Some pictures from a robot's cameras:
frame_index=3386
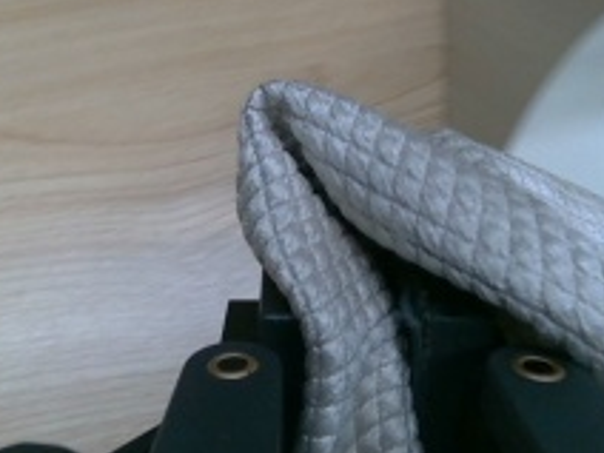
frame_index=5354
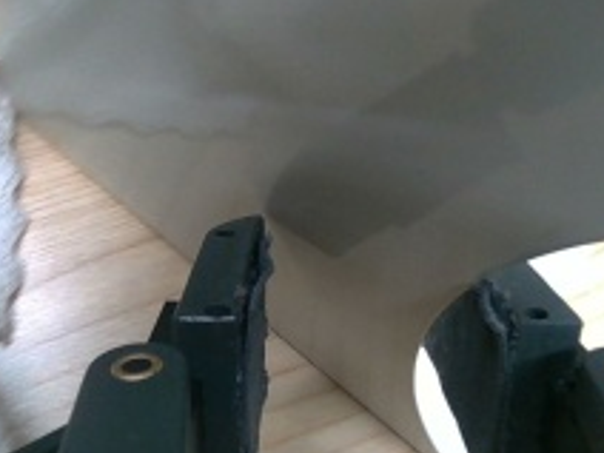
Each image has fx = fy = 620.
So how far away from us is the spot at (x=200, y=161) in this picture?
The camera is 98 mm from the spot at (x=200, y=161).

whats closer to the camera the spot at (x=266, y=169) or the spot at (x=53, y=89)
the spot at (x=266, y=169)

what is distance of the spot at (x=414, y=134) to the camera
Around 70 mm.

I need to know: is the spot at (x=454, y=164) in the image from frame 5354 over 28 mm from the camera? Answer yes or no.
yes

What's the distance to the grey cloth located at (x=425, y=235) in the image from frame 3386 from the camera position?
It's 83 mm away.

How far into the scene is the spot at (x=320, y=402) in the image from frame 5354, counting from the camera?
Approximately 138 mm.

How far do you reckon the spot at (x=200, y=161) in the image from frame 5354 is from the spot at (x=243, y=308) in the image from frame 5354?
Roughly 31 mm.

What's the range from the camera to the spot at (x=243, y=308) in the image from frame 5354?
I'd say 77 mm.

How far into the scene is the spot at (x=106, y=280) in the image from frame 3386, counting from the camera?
149 mm or so.

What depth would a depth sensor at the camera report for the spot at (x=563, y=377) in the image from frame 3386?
Approximately 72 mm.

